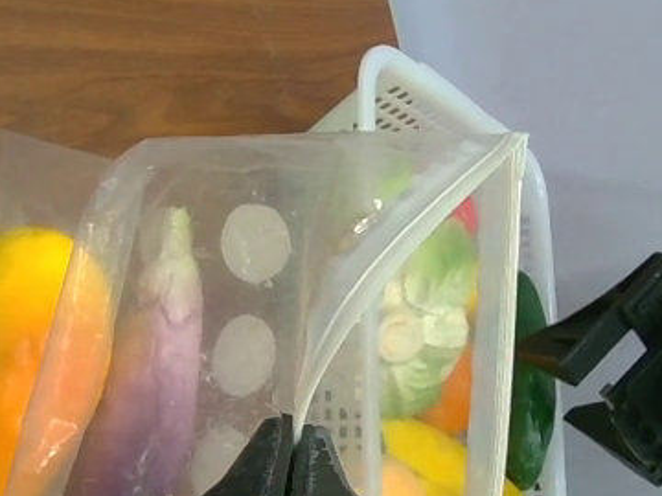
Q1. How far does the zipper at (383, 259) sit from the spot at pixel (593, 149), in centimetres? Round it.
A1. 55

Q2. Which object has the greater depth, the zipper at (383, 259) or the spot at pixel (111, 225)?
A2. spot at pixel (111, 225)

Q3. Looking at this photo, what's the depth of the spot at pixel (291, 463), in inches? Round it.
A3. 5

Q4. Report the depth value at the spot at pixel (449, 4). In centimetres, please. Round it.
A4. 70

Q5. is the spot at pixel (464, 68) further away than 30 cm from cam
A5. Yes.

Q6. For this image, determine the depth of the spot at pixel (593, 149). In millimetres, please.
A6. 641

